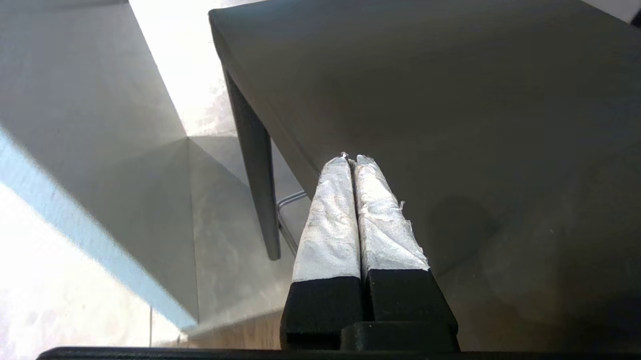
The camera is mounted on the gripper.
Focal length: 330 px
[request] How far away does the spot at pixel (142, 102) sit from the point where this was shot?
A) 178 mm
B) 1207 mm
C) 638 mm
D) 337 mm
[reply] C
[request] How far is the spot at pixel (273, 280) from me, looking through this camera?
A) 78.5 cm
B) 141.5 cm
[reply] A
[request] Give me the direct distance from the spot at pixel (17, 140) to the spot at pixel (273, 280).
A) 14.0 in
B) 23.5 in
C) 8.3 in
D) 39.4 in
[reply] B
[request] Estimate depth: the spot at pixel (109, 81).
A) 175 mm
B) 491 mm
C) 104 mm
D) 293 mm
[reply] B
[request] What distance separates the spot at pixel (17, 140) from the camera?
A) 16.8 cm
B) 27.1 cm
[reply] B
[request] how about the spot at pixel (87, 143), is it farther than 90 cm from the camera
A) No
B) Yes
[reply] A
